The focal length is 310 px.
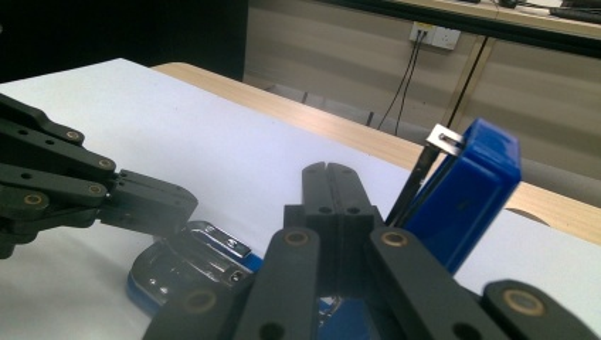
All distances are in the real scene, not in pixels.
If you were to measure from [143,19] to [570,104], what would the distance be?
4.637 feet

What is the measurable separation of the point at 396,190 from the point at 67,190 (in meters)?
0.227

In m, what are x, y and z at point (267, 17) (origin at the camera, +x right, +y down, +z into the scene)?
(-0.152, -0.701, 1.418)

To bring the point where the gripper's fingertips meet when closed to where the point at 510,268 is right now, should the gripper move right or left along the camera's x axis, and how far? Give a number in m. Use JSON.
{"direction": "right", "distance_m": 0.135}

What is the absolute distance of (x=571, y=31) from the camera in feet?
2.577

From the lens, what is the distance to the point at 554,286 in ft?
0.654

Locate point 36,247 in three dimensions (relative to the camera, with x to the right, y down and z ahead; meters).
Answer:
(-0.158, 0.047, 0.183)

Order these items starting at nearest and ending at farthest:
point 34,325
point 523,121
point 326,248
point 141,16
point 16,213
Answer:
point 326,248 < point 16,213 < point 34,325 < point 141,16 < point 523,121

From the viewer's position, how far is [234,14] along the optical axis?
3.586ft

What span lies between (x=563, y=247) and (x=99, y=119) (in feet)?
1.387

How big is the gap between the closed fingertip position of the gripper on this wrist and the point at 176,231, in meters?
0.092

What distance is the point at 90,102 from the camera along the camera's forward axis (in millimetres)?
336

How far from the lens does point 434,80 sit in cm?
124.9

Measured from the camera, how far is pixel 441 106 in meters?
1.290

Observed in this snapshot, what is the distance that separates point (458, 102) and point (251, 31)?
39.12 inches

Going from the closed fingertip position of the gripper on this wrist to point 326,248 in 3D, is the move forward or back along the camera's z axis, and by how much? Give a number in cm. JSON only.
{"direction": "back", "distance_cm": 3.6}

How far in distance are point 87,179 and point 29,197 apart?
34 mm

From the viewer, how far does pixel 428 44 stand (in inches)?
46.93

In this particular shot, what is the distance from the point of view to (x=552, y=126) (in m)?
1.144

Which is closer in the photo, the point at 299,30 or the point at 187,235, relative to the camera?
the point at 187,235

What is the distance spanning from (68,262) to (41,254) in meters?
0.018

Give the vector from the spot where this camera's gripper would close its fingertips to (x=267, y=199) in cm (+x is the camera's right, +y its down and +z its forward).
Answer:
(-3.4, 1.6, 12.7)

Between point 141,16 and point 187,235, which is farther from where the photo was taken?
point 141,16

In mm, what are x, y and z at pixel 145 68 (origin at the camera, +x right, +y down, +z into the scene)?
(-216, -141, 428)

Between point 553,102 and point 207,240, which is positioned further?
point 553,102

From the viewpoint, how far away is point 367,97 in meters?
1.387

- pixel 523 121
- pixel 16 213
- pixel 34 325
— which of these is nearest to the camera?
pixel 16 213
